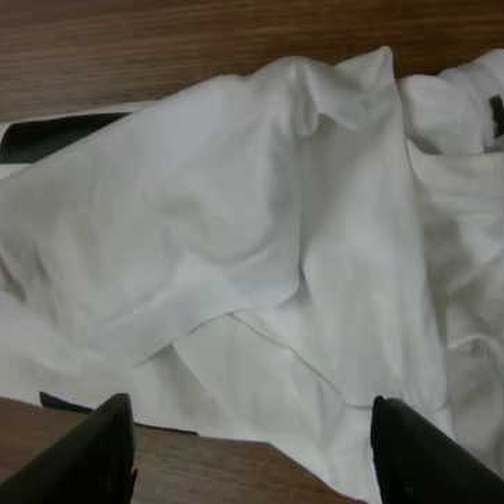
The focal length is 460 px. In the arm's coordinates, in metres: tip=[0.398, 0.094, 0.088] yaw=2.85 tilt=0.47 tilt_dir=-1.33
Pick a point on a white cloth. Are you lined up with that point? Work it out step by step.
White cloth: at (247, 263)
Spot straight below the gripper: (313, 340)
Gap right in the image ≈ -0.024 m
Gap up in the image ≈ 0.028 m
Image right, in the arm's axes = (cos(yaw), sin(yaw)) = (cos(2.85), sin(2.85)) = (-0.958, 0.287)
Image up, in the arm's axes = (-sin(yaw), cos(yaw)) = (-0.287, -0.958)
Move = gap right · image right + gap up · image up = -0.024 · (-0.958, 0.287) + 0.028 · (-0.287, -0.958) = (0.015, -0.034) m
Goal = tip + move = (0.398, 0.094) + (0.015, -0.034) = (0.413, 0.060) m
Distance to move = √(0.015² + (-0.034)²) = 0.037 m
Lined up (within 0.02 m)? 0.037 ≥ 0.02, so no
